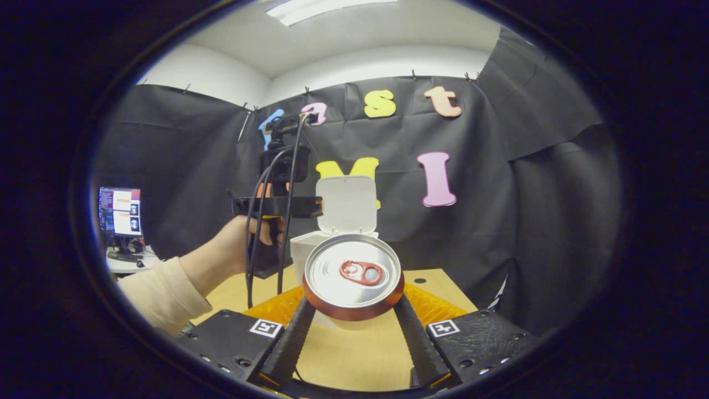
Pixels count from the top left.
the depth at the surface at (327, 121)?
100.5 cm

Given the surface at (327, 221) and the pop can located at (354, 275), return the one farther from the camera.
the surface at (327, 221)

Length of the straight line joining the surface at (327, 121) and the pop can located at (354, 275)?
113.4 cm

Guess how far the surface at (498, 262) is from the lens.
67.0 cm

Does the surface at (227, 170) sit beyond the 70 cm mark from the camera? Write 1 for yes and 0 for no.
1

